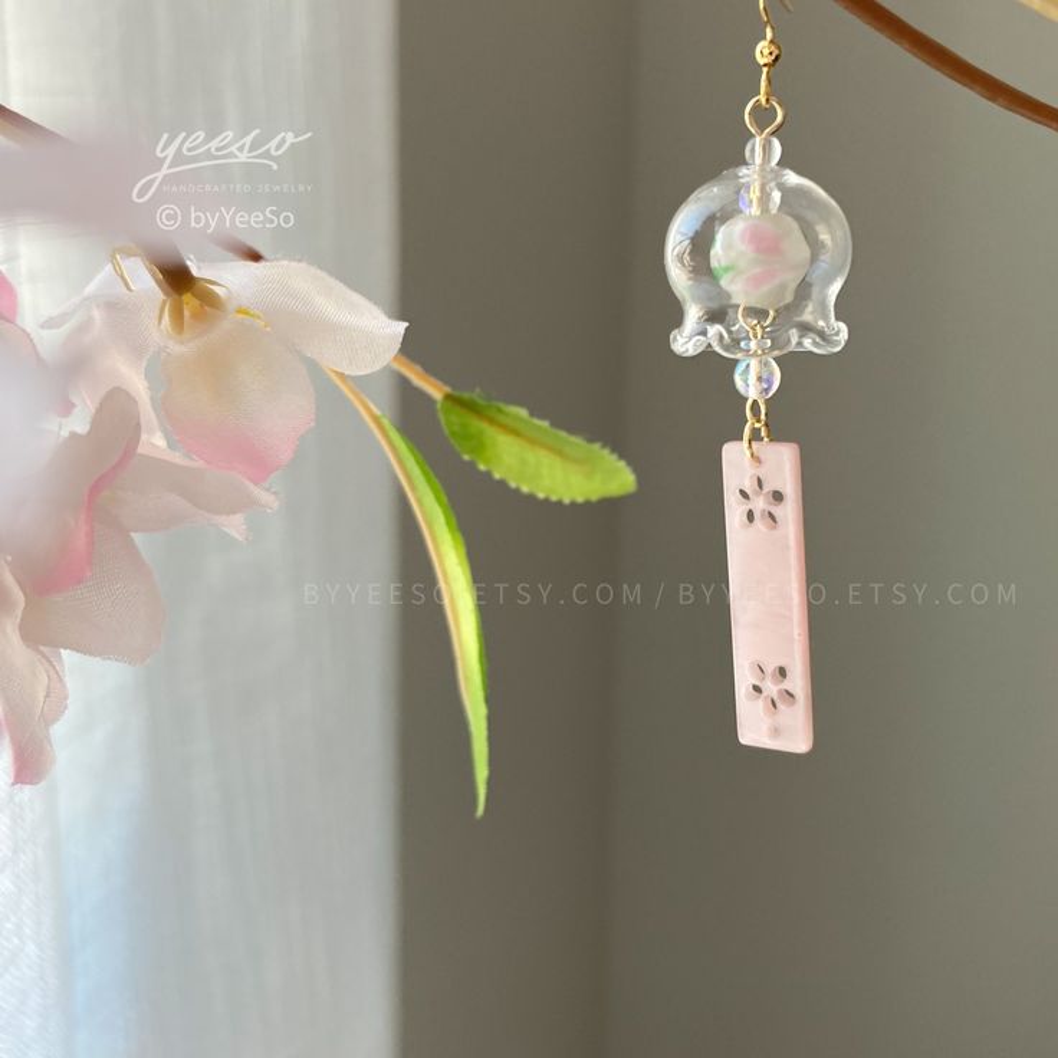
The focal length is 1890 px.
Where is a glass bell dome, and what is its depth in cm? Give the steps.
Position in the image: (758, 263)
Endpoints: (749, 355), (769, 137)
Span in the image = sqrt((769 - 749)**2 + (355 - 137)**2) = 219 px
True span ~ 2.0 cm
Depth = focal length * true span / span in the image = 1890 * 2.0 / 219 = 17.3 cm
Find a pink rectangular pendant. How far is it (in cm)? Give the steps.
Position in the image: (769, 597)
Endpoints: (761, 444), (781, 749)
Span in the image = sqrt((781 - 761)**2 + (749 - 444)**2) = 306 px
True span ~ 2.9 cm
Depth = focal length * true span / span in the image = 1890 * 2.9 / 306 = 17.9 cm
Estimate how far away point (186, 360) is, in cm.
12.9
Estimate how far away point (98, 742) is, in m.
0.222
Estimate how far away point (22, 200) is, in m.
0.116
